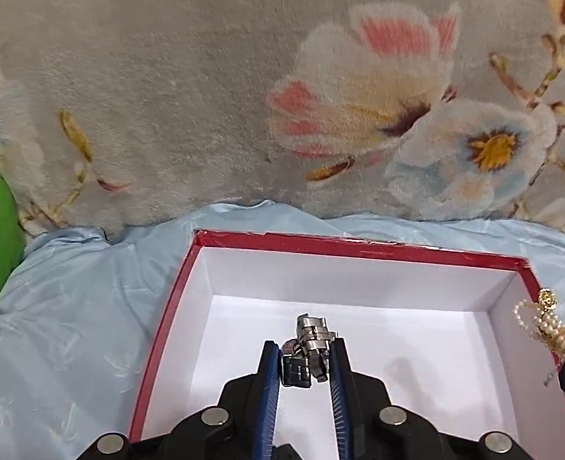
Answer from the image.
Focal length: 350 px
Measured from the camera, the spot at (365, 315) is 0.34 m away.
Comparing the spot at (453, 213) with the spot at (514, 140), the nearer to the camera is the spot at (514, 140).
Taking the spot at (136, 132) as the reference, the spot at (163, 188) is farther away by 0.06 m.
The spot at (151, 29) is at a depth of 0.26 m.
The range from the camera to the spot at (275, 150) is 0.37 m.
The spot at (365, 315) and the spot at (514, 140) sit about 0.27 m from each other.
